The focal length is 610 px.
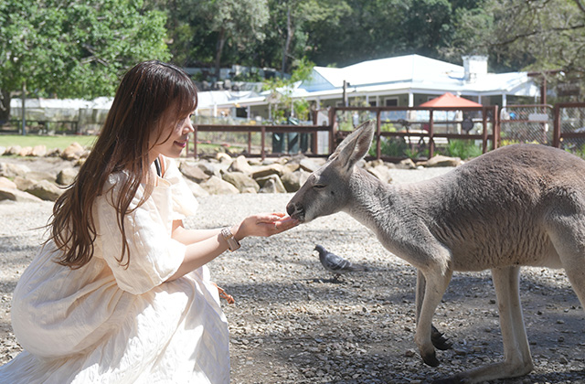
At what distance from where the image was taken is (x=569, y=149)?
12.4 metres

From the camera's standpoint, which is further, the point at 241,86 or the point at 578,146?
the point at 241,86

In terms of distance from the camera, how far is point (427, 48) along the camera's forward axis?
175 feet

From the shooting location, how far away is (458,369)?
10.6 ft

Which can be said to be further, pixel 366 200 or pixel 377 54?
pixel 377 54

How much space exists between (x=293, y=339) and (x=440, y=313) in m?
1.12

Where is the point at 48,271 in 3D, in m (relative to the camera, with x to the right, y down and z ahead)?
(-0.92, 0.30, 2.30)

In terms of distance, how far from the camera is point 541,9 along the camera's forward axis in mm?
19297

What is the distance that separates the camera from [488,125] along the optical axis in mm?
18344

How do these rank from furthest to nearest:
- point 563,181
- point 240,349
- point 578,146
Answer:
1. point 578,146
2. point 240,349
3. point 563,181

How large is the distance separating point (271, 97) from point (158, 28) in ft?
16.9

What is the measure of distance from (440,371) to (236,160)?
9.70 meters

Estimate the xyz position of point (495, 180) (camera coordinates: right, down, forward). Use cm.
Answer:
(93, -5, 281)

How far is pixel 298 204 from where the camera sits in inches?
116

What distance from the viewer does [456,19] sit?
52.2 meters

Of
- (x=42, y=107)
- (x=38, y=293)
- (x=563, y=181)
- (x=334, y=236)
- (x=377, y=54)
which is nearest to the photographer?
(x=38, y=293)

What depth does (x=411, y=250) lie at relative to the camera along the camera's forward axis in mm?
2814

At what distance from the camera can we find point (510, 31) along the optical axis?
19594mm

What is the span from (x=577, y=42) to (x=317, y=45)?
36.0 metres

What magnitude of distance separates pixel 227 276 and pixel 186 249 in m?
2.97

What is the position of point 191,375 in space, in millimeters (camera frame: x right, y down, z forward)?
(-377, 685, 2287)

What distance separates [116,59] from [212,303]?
22092 mm
